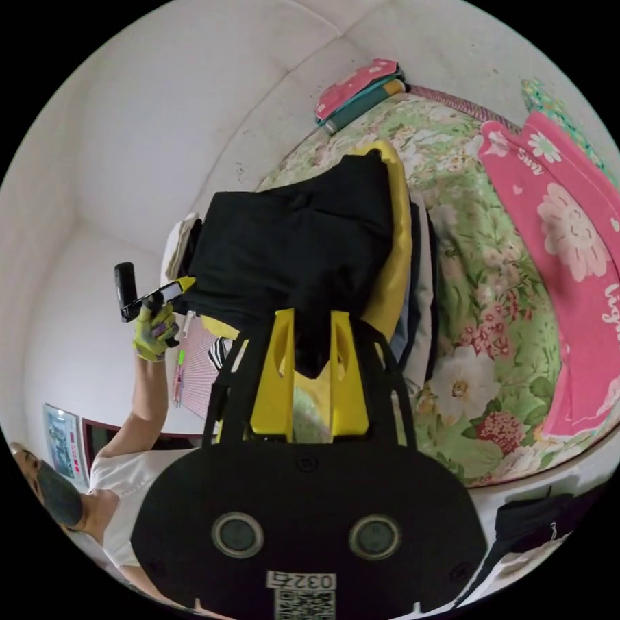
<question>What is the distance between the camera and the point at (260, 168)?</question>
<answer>around 91.1 centimetres</answer>
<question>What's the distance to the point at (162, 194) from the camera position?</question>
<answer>around 94.2 centimetres</answer>
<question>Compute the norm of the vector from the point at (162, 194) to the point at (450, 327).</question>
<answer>around 160.6 centimetres</answer>
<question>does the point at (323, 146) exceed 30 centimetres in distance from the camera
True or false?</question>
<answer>true</answer>
